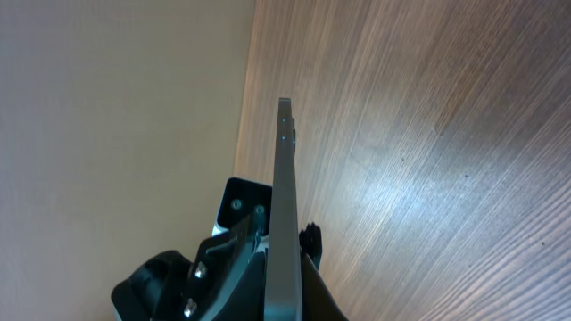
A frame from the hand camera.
camera depth of point <227, 70> (millimetres) = 576
point <421, 253> z distance from camera (millimetres) = 428
est. distance point <481, 83> to point <227, 70> (millimetres) = 430
camera-to-point <269, 187> distance (millimetres) = 237
lens-to-point <197, 37> distance (millimetres) = 497
camera distance point <140, 119> minus point <420, 27> (millimetres) = 163
point-to-point distance point <420, 27>–point <421, 253> (millimetres) = 313
point <481, 83> depth value (millimetres) = 316
